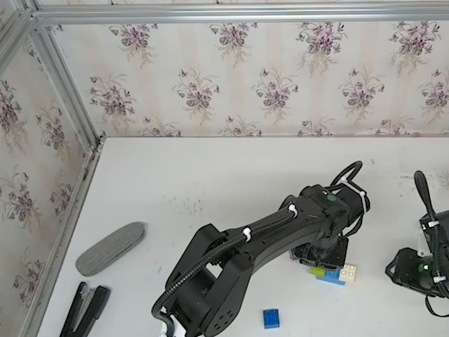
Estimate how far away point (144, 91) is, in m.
1.139
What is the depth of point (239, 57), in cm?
107.9
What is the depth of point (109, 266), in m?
0.949
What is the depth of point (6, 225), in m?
0.896
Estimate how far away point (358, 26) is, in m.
1.032
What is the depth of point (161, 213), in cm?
106.1
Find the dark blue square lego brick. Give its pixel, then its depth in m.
(271, 316), 0.877 m
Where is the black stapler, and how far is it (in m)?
(90, 304), 0.880 m
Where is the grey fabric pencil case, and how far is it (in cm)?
(104, 252), 94.6 cm
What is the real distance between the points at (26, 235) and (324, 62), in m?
0.811
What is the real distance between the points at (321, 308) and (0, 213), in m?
0.685
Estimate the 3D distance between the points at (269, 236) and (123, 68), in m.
0.716
